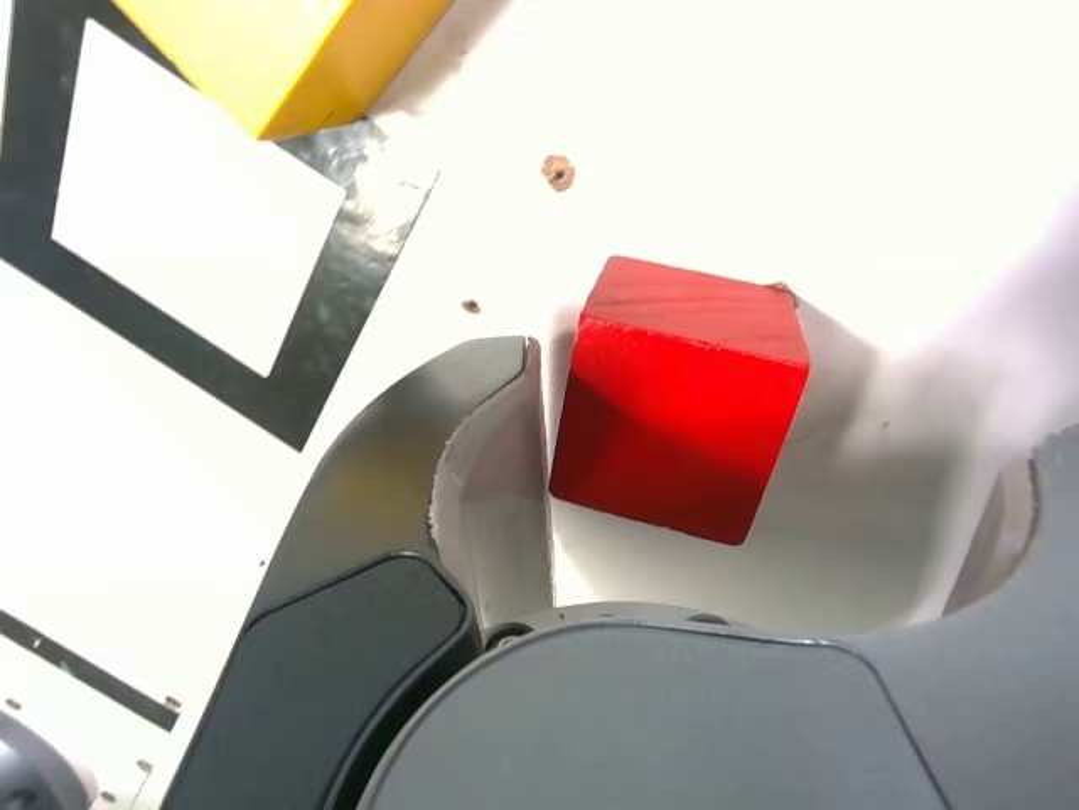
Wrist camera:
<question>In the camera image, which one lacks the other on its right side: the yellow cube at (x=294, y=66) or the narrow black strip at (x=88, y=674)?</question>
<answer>the yellow cube</answer>
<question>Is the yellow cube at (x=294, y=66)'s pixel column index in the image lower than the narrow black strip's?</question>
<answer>no</answer>
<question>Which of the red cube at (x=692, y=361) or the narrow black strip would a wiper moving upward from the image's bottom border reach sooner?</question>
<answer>the narrow black strip</answer>
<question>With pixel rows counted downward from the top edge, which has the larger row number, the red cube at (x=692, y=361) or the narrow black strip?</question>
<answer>the narrow black strip</answer>
